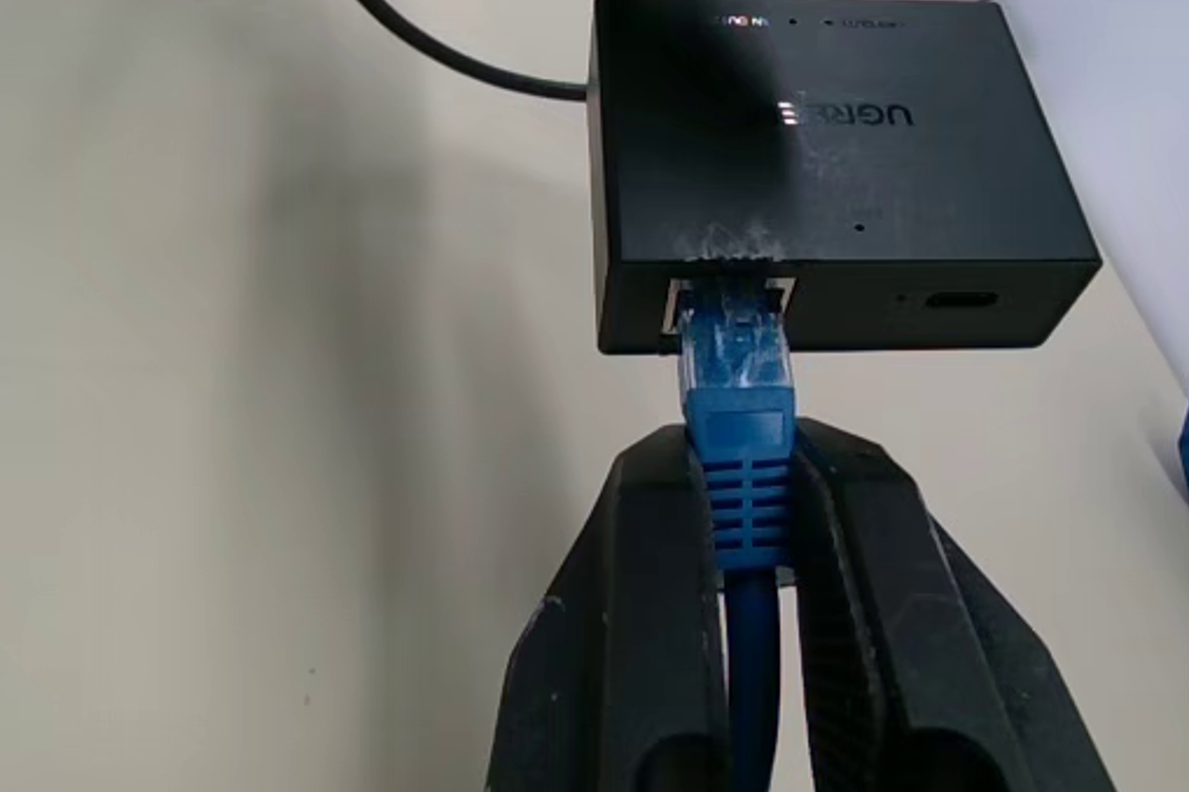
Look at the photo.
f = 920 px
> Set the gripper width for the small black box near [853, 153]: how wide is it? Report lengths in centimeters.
Just about 6.0 cm.
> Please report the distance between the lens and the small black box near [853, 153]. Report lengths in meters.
That's 0.115 m.
